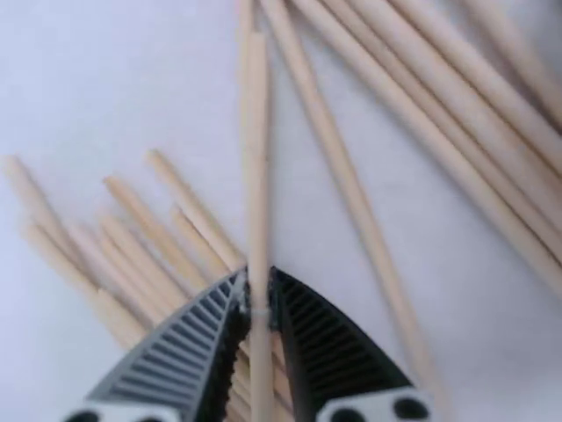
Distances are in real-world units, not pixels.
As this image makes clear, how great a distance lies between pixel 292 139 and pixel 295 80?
0.055 feet

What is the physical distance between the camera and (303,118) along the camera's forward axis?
0.388 feet

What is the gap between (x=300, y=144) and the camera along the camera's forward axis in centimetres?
12.0

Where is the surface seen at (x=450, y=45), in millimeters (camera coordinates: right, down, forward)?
(44, -44, 104)

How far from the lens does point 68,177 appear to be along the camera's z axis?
0.14m

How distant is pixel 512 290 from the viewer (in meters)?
0.12

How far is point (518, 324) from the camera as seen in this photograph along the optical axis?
12.0 cm

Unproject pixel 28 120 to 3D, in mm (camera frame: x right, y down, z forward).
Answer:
(-85, -31, 133)

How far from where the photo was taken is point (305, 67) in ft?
0.36

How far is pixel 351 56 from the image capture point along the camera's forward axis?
0.356 ft

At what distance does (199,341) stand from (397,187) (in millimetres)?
69

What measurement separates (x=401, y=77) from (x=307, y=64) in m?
0.03

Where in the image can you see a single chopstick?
(256, 158)

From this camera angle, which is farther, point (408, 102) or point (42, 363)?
point (42, 363)

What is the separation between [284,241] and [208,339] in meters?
0.04

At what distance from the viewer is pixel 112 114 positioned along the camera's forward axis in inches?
5.02

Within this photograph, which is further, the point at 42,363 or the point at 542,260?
the point at 42,363
